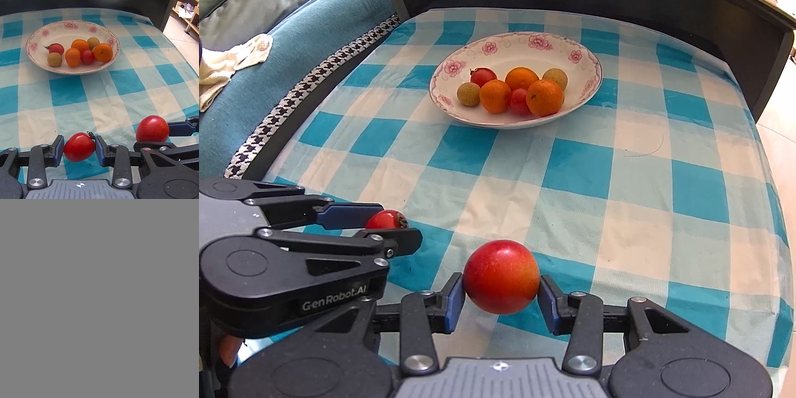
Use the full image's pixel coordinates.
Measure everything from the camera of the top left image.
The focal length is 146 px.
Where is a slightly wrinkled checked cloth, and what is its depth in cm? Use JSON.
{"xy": [7, 83], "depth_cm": 23.7}
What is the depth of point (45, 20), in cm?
34.1
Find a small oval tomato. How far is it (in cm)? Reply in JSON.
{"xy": [79, 146], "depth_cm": 13.8}
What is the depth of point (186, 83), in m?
0.253
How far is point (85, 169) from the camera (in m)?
0.174
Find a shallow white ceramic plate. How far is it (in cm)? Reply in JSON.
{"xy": [46, 32], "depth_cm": 28.9}
